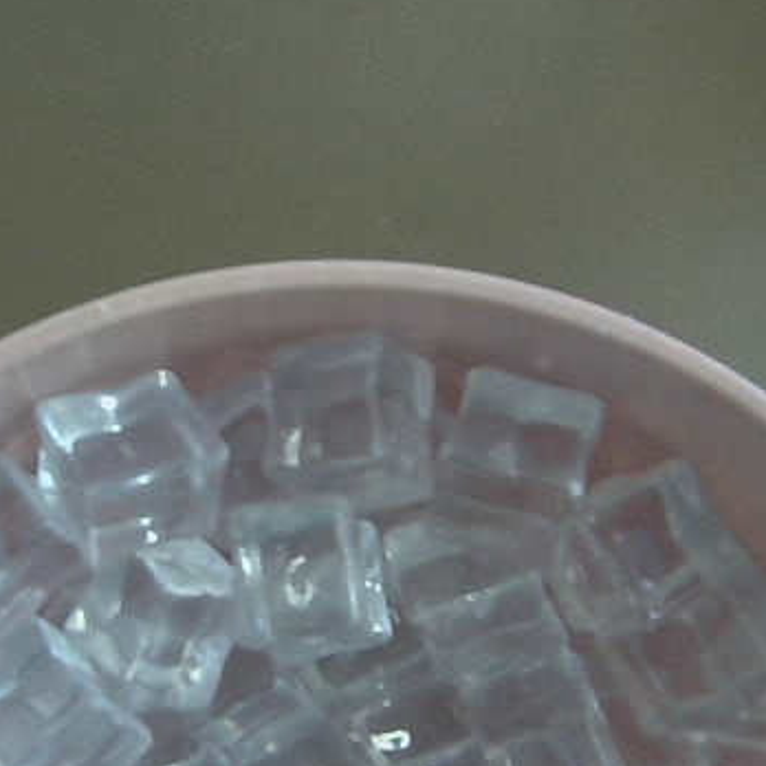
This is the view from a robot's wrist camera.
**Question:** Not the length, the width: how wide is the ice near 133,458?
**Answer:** 3 cm

